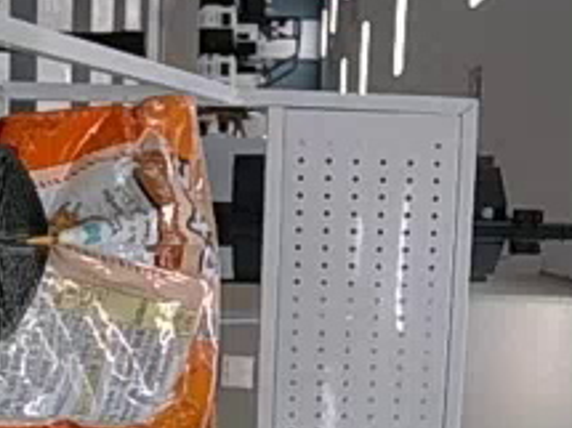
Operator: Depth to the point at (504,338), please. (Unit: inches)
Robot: 88.5 in.
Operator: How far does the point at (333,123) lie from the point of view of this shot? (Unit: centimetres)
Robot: 52.6 cm.
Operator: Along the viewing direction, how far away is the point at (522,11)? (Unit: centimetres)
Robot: 351.5 cm.
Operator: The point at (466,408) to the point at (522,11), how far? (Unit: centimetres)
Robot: 239.8 cm.
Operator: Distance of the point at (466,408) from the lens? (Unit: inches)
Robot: 88.7 in.
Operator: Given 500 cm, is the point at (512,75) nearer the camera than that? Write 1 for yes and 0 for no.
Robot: 1
